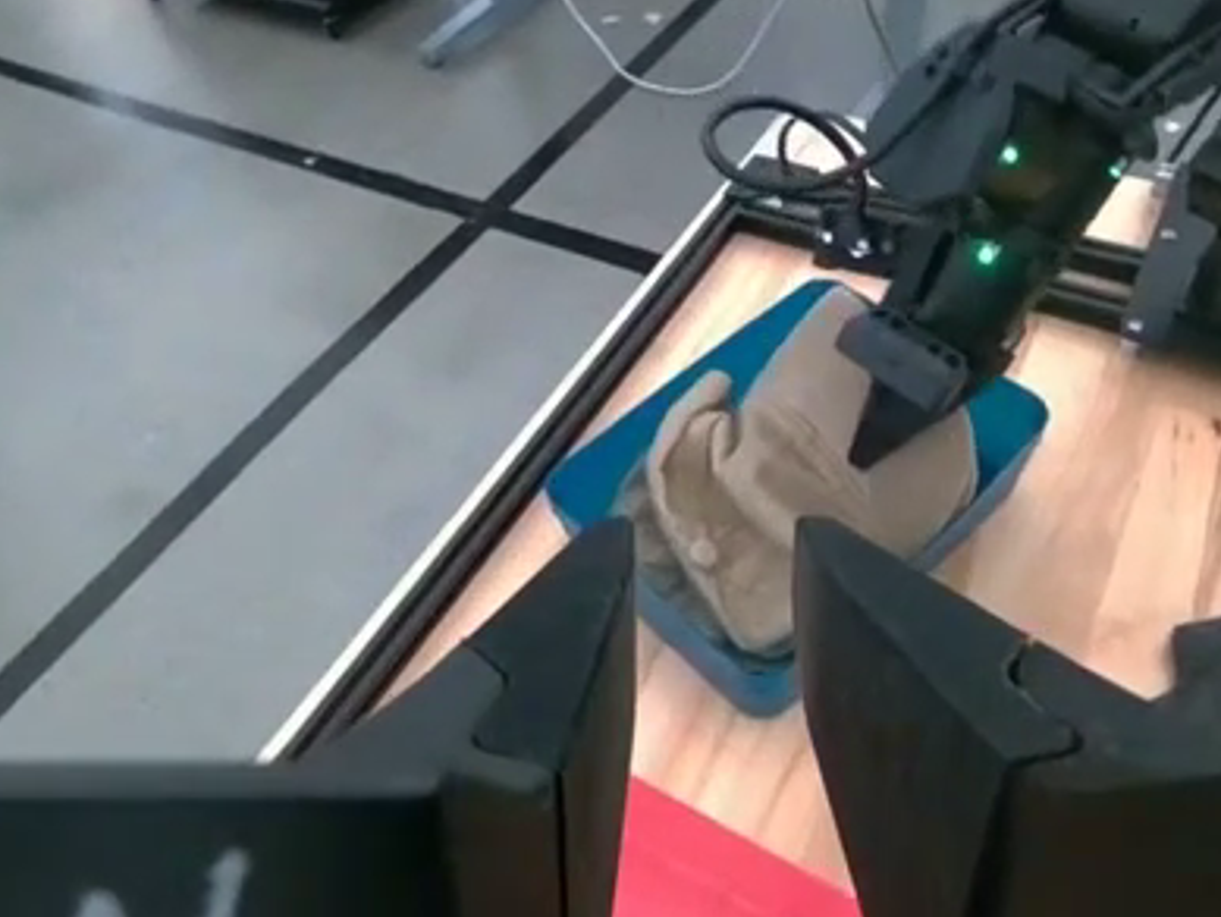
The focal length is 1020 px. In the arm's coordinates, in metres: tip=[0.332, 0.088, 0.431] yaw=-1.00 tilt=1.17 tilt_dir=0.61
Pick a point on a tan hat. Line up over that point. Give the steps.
Tan hat: pixel (792, 472)
Spot straight below the gripper: below the image
Offset right in the image ≈ 0.046 m
Offset up in the image ≈ 0.285 m
Image right, in the arm's axes = (cos(yaw), sin(yaw)) = (cos(-1.00), sin(-1.00)) = (0.540, -0.841)
Image up, in the arm's axes = (-sin(yaw), cos(yaw)) = (0.841, 0.540)
Move = offset right · image right + offset up · image up = 0.046 · (0.540, -0.841) + 0.285 · (0.841, 0.540) = (0.265, 0.115) m
Target = tip + move = (0.332, 0.088) + (0.265, 0.115) = (0.597, 0.203) m
Distance to move = √(0.265² + 0.115²) = 0.289 m
Lined up before the move (within 0.02 m)? 0.289 ≥ 0.02, so no
